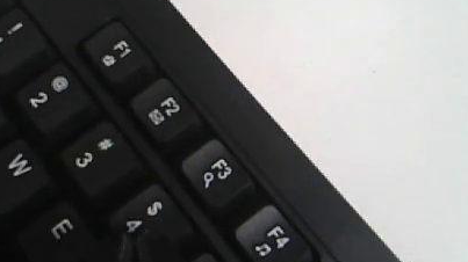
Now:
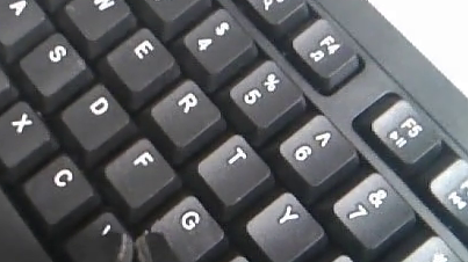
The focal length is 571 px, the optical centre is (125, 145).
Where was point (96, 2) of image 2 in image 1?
[11, 167]
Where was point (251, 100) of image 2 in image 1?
out of view
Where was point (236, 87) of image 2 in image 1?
out of view
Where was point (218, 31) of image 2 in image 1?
[150, 212]
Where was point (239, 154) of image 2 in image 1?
out of view
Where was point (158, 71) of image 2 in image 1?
[77, 258]
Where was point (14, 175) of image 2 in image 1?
out of view
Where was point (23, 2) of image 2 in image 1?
out of view
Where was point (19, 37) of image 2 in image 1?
out of view
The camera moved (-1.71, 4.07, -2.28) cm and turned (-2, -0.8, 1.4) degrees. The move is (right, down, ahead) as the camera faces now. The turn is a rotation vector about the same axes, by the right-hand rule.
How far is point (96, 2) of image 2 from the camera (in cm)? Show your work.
In image 1: (11, 167)
Lens distortion: small
Without the rotation = (11, 167) rotated by (2, 0.8, -1.4) degrees = (20, 150)
Shift in y = 150 - 2 = 148 px
Pixels from centre = 150 - 145 = 5 px
Depth = (focal length * move down - pixels from centre * move ahead) / shift = (571 * 4.07 - 5 * (-2.28)) / 148 = (2323.97 - (-11.4)) / 148 = 2335.37 / 148 = 15.8 cm
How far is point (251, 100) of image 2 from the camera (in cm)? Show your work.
In image 1: out of view, so can't triangulate
Depth by eye: about 14.8 cm
